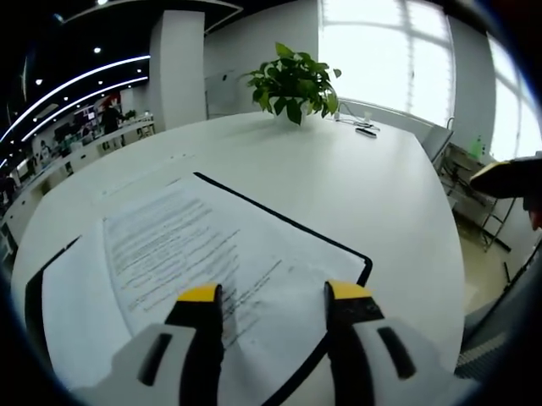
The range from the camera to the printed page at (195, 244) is 6.1 in.
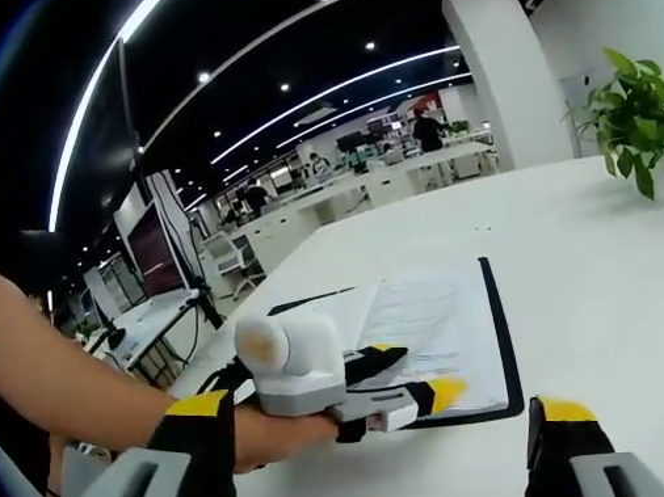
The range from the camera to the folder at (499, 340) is 10.0 in.
